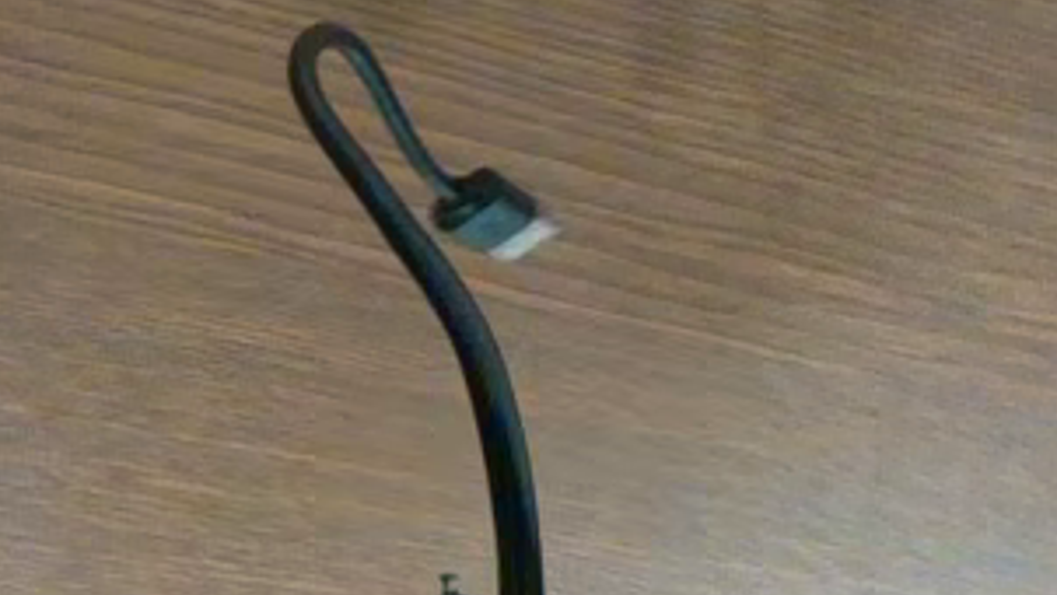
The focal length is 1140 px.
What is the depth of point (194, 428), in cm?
25.9
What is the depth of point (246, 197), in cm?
25.7
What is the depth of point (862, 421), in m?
0.286
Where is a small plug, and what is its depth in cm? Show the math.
Pixel: (488, 218)
Opposite edges: (455, 182), (524, 251)
Size in pixels = sqrt((524 - 455)^2 + (251 - 182)^2) = 98 px
True size ≈ 2.3 cm
Distance = focal length * true size / size in pixels = 1140 * 2.3 / 98 = 26.8 cm
